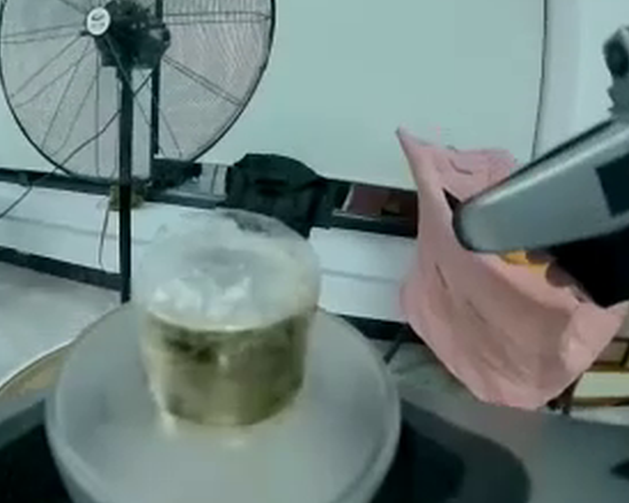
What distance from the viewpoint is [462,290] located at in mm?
955

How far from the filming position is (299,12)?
1283 mm

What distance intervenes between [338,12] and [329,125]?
0.489 meters

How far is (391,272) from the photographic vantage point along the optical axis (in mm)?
1561

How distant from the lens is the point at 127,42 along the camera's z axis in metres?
0.653

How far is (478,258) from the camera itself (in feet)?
2.869

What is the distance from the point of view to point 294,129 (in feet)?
4.785

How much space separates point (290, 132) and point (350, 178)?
0.333 m

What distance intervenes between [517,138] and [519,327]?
1067 millimetres

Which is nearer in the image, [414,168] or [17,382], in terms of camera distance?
[17,382]

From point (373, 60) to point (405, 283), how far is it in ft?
3.013

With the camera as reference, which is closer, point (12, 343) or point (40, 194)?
point (12, 343)

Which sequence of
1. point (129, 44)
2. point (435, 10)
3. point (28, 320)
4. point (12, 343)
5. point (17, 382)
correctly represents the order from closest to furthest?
point (17, 382) → point (129, 44) → point (12, 343) → point (28, 320) → point (435, 10)

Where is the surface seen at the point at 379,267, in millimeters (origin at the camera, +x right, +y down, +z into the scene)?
(284, 71, 1556)

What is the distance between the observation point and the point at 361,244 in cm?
160.0

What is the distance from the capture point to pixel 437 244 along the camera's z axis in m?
1.016

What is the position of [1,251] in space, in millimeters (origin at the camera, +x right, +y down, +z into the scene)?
(-1675, 52, 1390)

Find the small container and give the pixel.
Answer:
(223,389)
